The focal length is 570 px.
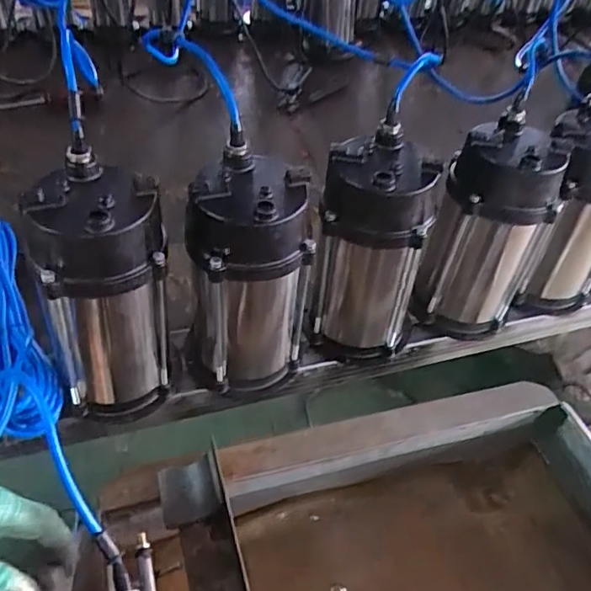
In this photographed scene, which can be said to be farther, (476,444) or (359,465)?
(476,444)

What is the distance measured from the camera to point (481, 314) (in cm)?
73.1

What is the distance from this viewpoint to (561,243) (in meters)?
0.742

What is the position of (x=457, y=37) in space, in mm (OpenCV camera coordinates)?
(383, -611, 1340)

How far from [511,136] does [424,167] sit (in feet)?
0.462

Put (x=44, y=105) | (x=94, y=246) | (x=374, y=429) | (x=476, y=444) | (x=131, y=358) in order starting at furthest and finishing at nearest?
(x=44, y=105) > (x=476, y=444) > (x=374, y=429) > (x=131, y=358) > (x=94, y=246)

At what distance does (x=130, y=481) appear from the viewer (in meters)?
0.577

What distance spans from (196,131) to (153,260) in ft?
2.412

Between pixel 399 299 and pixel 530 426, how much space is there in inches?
9.86

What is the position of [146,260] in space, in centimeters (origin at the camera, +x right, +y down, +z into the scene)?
(-13.2, -3.1, 50.4)

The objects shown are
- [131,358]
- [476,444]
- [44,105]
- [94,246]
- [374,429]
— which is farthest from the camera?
[44,105]

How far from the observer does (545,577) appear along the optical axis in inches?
26.10

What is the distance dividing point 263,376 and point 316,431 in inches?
3.33

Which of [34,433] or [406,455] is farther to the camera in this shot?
[406,455]

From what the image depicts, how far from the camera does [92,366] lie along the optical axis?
567 mm

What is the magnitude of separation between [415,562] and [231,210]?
49.0 cm

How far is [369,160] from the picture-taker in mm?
569

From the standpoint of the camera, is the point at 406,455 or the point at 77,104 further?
the point at 406,455

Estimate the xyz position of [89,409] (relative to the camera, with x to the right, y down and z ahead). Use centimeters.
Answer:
(-21.6, 12.0, 59.4)

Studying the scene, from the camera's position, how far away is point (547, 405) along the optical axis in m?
0.687

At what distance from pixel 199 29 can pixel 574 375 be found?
4.335ft

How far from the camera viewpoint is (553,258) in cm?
76.0

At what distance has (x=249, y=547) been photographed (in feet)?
2.287
